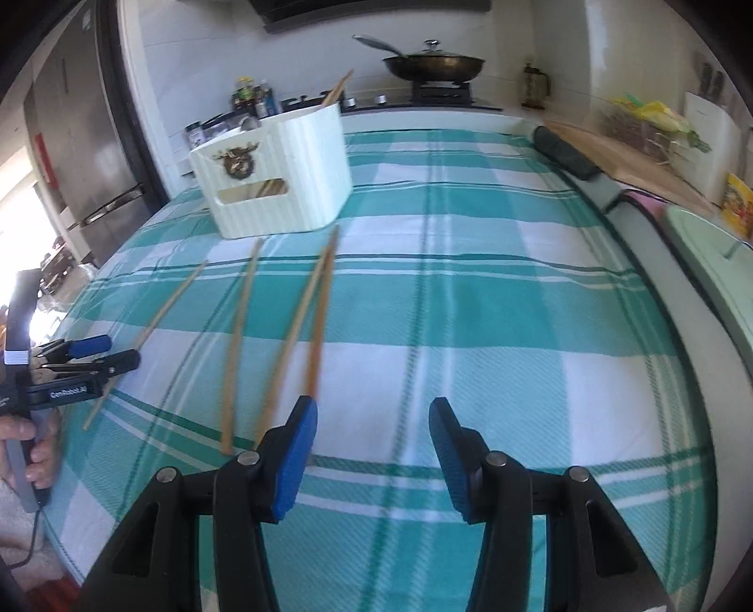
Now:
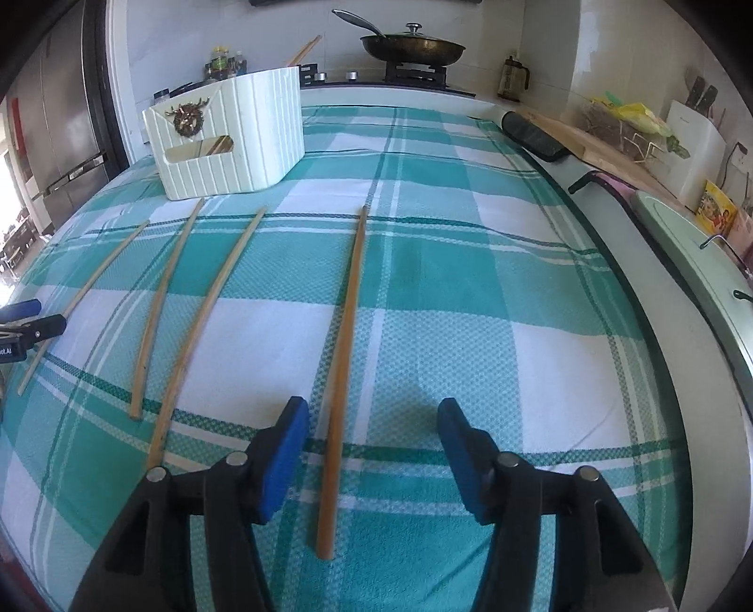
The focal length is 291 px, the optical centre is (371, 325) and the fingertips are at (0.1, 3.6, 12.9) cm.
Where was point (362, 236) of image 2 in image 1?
[423, 277]
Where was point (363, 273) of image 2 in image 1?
[429, 314]
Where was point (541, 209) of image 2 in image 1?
[580, 232]
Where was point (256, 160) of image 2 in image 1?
[310, 201]
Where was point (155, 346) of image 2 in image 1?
[239, 388]
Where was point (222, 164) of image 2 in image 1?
[277, 205]
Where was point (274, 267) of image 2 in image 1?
[345, 310]
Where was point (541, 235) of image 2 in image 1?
[582, 260]
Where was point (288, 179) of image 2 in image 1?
[342, 217]
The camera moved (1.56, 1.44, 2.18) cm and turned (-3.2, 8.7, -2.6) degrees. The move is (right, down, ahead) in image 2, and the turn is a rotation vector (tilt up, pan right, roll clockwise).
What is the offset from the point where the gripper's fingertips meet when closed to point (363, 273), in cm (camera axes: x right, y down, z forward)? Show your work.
In image 1: (429, 314)
Lens distortion: small
Corrected for the turn = (429, 314) rotated by (3.2, -8.7, 2.6) degrees = (385, 300)
Disparity in y = 300 - 273 = 27 px
Pixels from centre = 300 - 325 = -25 px
Depth = (focal length * move down - pixels from centre * move ahead) / disparity = (291 * 1.44 - (-25) * 2.18) / 27 = (419.04 - (-54.5)) / 27 = 473.54 / 27 = 17.5 cm
Right of the camera = (x - centre x) * depth / focal length = (363 - 371) * 17.5 / 291 = -0.5 cm
Down from the camera = (y - centre y) * depth / focal length = (273 - 325) * 17.5 / 291 = -3.1 cm
Offset = (right, down, depth) - fingertips = (-0.5, -3.1, 17.5) - (0.1, 3.6, 12.9) = (-0.6, -6.7, 4.6) cm
If I closed now, would that point be between the fingertips? no
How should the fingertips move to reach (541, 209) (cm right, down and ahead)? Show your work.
In image 1: (580, 232)
Lens distortion: too large to triangulate
Depth ≈ 24.2 cm
Right of the camera ≈ 17.3 cm
Down from the camera ≈ -11.8 cm
Offset = (right, down, depth) - fingertips = (17.3, -11.8, 24.2) - (0.1, 3.6, 12.9) = (17.2, -15.4, 11.3) cm
If I closed now, would that point be between the fingertips? no
